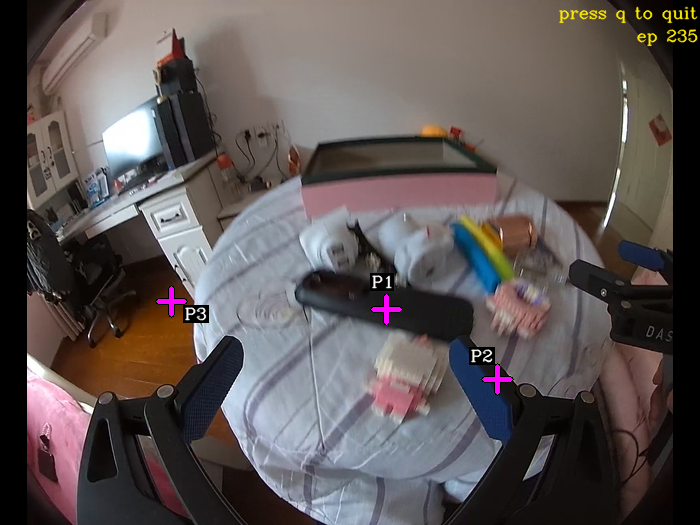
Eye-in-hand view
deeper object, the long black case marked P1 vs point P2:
long black case marked P1
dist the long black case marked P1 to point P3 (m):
1.61
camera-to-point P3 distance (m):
1.31
